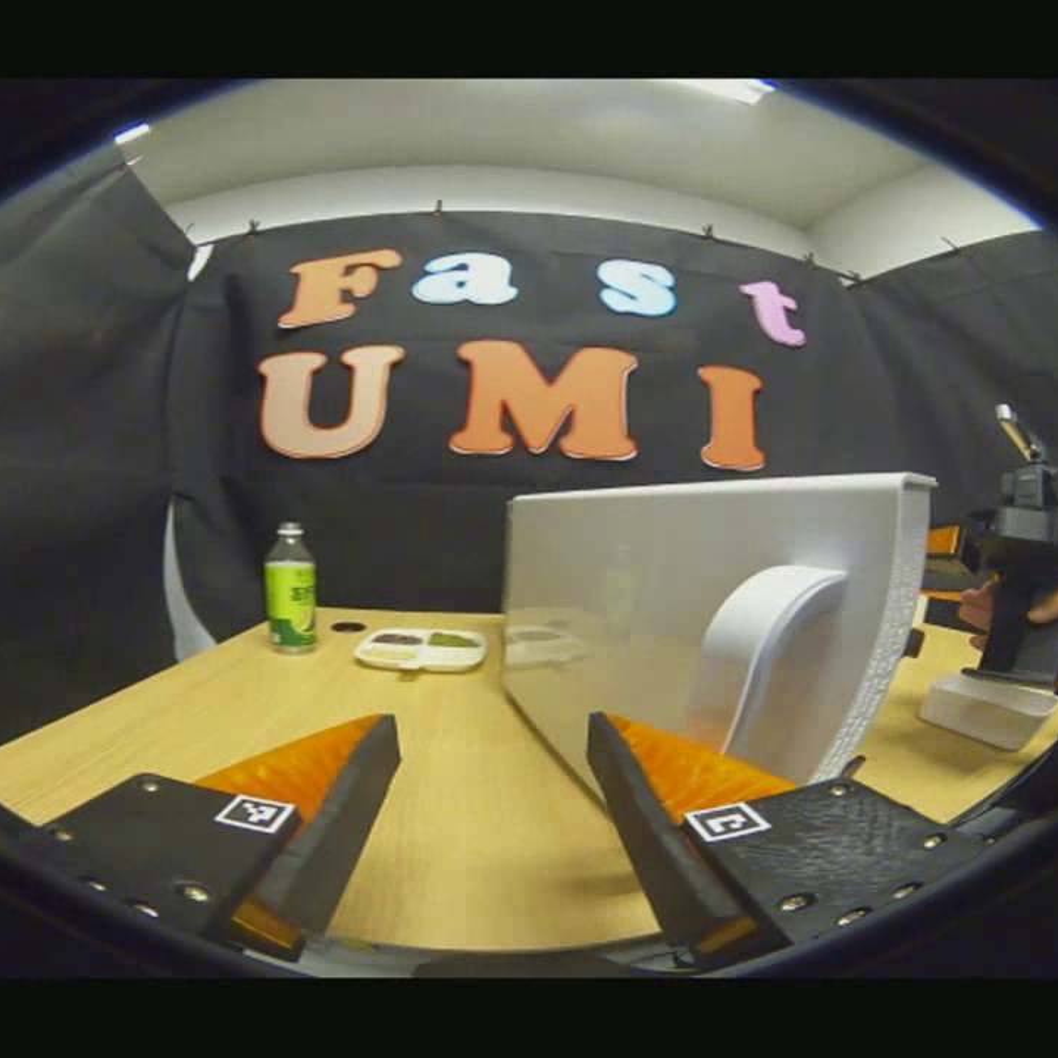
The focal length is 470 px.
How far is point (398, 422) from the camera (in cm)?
87.4
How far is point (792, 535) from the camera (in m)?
0.137
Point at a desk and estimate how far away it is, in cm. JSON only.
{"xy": [460, 823], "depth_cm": 24.5}
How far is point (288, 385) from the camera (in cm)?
86.6
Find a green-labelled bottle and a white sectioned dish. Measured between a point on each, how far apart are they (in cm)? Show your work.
Green-labelled bottle: pixel (290, 591), depth ≈ 55.7 cm
White sectioned dish: pixel (419, 650), depth ≈ 58.8 cm
Difference across the image ≈ 18.6 cm
Depth difference = 58.8 - 55.7 = 3.1 cm
Distance = √(difference across the image² + depth difference²) = √(18.6² + 3.1²) = 18.9 cm
